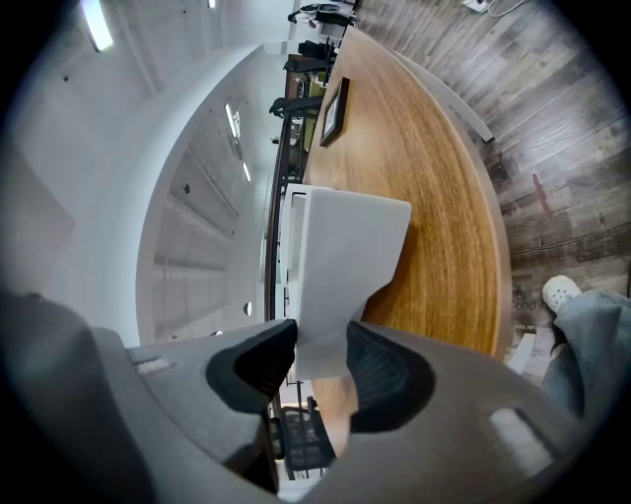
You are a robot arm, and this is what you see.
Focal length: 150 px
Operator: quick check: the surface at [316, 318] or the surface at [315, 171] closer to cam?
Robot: surface at [316, 318]
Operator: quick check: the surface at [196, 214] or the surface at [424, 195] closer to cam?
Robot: surface at [424, 195]
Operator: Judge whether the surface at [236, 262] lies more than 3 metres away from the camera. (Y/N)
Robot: Y.
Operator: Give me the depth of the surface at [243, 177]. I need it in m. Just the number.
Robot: 5.47
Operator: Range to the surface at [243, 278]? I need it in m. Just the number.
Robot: 5.03
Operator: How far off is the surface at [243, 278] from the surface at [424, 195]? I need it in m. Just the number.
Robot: 5.77
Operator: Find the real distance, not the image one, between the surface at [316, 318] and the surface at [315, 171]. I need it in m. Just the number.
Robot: 0.51
